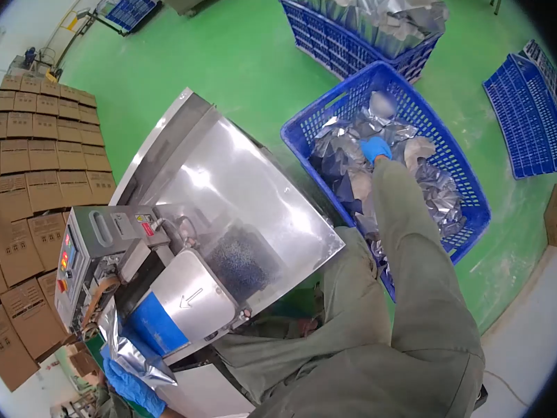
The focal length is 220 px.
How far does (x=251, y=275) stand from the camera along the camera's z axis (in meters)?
0.47

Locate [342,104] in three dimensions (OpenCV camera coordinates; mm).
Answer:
(213, -339, 616)

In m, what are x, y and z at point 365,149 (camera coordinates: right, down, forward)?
(0.252, -0.171, 0.562)

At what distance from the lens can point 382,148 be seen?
1.760 ft

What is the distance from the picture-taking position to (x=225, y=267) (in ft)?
1.60

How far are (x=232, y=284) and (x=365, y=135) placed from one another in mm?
688

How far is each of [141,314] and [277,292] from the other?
33.4 cm

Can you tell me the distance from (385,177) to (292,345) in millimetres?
445

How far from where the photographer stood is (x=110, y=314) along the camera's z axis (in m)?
0.38

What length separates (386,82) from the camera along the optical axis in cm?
54.9

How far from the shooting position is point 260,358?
46.7 cm

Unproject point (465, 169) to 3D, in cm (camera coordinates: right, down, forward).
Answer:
(57.7, -12.2, 46.0)

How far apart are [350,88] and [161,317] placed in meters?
0.79

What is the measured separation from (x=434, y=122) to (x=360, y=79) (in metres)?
0.26

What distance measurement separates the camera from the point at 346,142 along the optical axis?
647 millimetres

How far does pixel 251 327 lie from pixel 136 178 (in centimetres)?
61.0

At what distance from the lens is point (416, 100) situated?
1.591 feet

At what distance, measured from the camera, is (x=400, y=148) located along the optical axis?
58.4 cm
